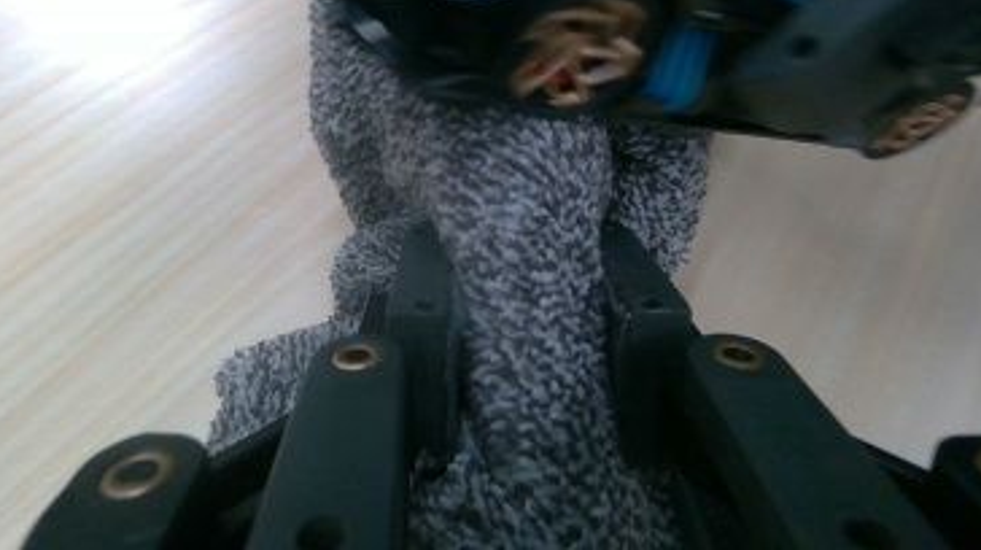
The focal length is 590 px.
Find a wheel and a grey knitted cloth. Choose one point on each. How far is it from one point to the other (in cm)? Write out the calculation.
Wheel: pixel (578, 55), depth ≈ 7.2 cm
Grey knitted cloth: pixel (516, 179), depth ≈ 7.6 cm
Offset across the image ≈ 1.7 cm
Depth offset = 7.6 - 7.2 = 0.4 cm
Total distance = √(offset across the image² + depth offset²) = √(1.7² + 0.4²) = 1.7 cm
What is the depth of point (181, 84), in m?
0.184
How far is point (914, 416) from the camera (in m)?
0.146
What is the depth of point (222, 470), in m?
0.066
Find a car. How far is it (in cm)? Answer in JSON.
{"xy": [567, 9], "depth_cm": 6.7}
